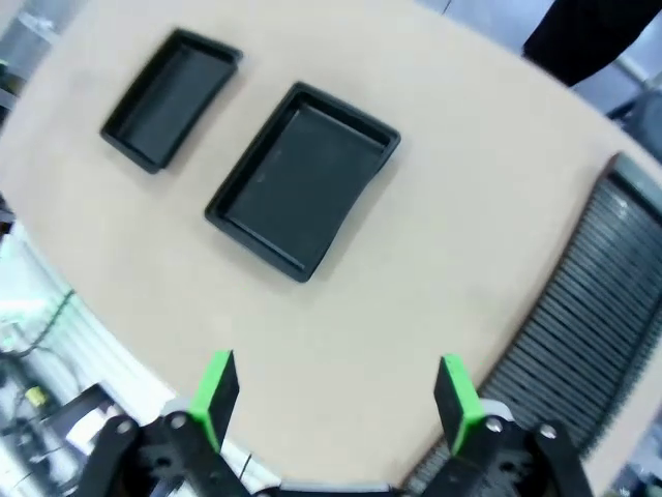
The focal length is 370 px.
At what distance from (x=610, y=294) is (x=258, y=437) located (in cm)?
43.6

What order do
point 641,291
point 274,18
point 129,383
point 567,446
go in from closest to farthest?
point 567,446, point 641,291, point 274,18, point 129,383

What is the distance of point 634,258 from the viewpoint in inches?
12.87

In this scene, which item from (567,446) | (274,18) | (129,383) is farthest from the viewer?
(129,383)

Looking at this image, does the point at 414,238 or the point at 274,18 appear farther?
the point at 274,18

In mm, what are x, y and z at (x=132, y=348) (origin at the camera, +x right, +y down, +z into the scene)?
(-255, 117, 423)

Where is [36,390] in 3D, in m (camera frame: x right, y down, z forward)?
(-0.627, 0.283, 0.574)

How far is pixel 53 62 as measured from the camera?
1.651ft

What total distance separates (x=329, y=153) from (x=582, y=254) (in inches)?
12.07

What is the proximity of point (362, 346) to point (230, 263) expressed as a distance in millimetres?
175

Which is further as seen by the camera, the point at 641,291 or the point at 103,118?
the point at 103,118

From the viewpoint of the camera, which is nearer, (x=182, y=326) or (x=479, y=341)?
(x=479, y=341)

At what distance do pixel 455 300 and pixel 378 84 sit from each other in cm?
26.6

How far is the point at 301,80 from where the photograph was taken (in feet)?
1.384

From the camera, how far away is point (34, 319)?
1.967 ft

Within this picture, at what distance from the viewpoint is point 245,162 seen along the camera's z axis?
0.391m

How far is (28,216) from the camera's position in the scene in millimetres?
472

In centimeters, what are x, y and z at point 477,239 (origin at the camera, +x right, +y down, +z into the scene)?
(15.8, -2.0, 37.8)

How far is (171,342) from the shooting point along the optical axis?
0.416m

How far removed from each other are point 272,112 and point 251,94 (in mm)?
41

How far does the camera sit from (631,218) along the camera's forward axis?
1.084 ft

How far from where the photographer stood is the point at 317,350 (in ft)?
1.286

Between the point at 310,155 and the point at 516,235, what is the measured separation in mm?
248
